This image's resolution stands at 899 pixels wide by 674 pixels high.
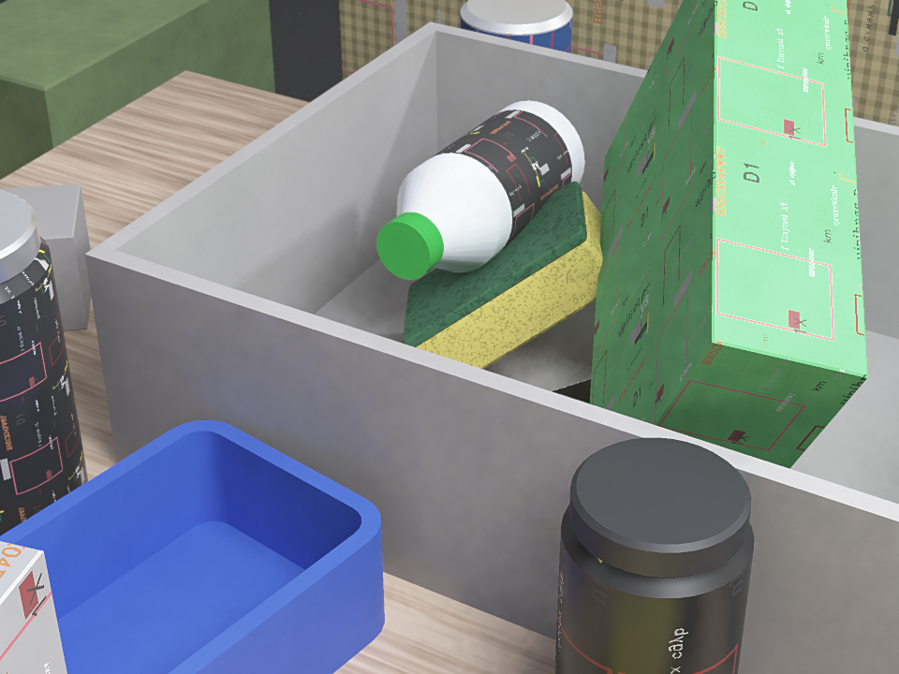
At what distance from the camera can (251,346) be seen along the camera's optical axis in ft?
2.278

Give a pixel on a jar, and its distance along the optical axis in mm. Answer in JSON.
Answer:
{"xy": [654, 562], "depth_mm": 546}

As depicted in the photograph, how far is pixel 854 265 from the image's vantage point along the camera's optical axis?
0.617m

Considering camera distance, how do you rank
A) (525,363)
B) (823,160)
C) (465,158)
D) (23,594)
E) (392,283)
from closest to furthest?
(23,594), (823,160), (465,158), (525,363), (392,283)

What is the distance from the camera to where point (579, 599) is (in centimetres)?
57.2

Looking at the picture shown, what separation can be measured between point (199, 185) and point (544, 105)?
198mm

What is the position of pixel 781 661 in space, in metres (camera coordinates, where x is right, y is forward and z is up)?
(0.128, 0.627, -0.125)

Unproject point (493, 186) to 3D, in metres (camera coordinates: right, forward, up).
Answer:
(0.022, 0.794, 0.073)

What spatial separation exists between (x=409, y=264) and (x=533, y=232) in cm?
7.3

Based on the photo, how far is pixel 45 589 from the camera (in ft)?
1.559

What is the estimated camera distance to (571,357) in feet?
2.814

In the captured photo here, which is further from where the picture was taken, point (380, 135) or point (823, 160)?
point (380, 135)

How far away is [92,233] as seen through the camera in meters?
0.975

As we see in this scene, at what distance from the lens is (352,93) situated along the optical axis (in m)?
0.865

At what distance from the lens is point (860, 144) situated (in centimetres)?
82.5

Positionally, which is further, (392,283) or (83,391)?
(392,283)

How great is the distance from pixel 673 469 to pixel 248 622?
0.568 feet

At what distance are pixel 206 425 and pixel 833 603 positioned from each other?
0.285 m

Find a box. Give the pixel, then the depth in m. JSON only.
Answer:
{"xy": [735, 232], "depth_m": 0.612}
